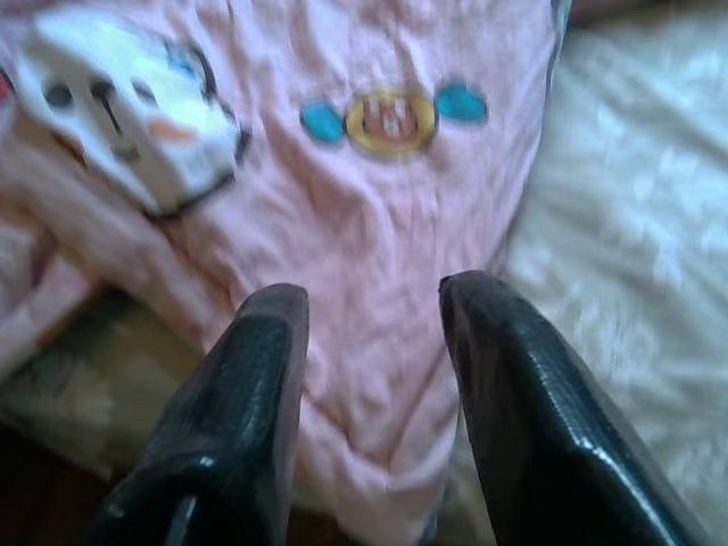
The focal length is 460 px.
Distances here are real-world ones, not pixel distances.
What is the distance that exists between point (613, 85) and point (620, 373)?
263 millimetres

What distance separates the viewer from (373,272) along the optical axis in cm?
30.7

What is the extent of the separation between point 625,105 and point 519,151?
149 millimetres

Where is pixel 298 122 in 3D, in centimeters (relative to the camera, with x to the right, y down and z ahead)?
(-4.8, -11.3, 35.0)

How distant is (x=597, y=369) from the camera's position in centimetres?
29.8

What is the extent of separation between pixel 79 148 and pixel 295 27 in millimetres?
210

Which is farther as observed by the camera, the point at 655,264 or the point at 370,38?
the point at 370,38

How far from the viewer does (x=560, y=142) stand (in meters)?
0.374

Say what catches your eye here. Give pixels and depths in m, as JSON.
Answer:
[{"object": "quilt", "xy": [387, 205], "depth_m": 0.325}]

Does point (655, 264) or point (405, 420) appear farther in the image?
point (655, 264)

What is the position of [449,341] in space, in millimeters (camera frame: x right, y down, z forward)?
(20, 16, 102)

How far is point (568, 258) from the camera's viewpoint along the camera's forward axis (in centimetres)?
33.1

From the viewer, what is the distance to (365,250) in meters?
0.315

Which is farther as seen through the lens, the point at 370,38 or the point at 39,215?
the point at 370,38

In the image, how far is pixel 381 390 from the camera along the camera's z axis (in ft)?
0.899

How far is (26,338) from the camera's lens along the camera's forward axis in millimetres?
290

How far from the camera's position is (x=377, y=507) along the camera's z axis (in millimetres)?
270

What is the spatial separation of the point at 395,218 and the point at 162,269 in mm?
159
